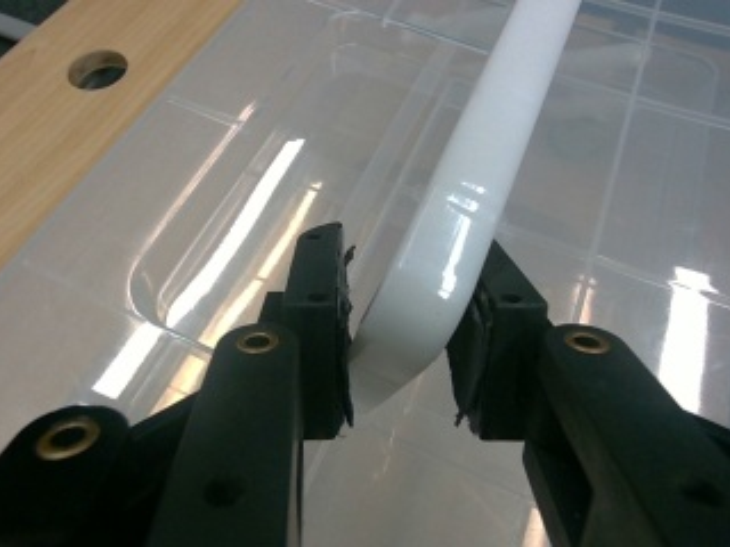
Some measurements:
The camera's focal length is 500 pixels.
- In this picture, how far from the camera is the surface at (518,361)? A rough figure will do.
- 9 centimetres
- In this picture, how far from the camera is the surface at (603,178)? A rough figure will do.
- 37 centimetres
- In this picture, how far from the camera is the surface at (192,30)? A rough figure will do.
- 43 centimetres
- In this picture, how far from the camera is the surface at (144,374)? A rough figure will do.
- 29 centimetres
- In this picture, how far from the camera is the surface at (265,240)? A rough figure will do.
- 33 centimetres
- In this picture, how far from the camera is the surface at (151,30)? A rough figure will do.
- 43 centimetres
